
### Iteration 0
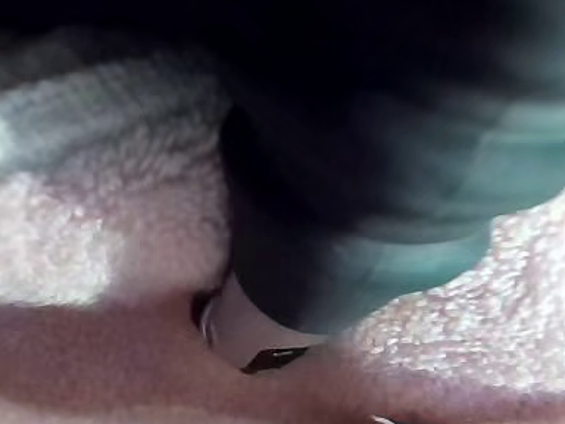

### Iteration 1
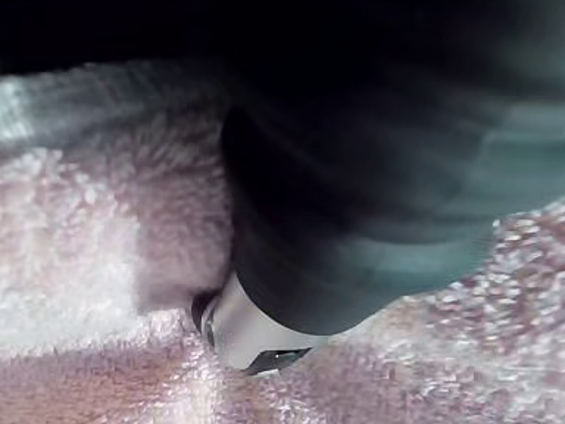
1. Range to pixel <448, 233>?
2.7 in
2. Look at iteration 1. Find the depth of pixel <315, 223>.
2.8 in
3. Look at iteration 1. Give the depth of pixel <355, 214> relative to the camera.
2.6 in
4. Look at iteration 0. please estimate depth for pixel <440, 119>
2.3 in
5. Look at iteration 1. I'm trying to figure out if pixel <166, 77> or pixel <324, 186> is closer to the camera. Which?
pixel <324, 186>
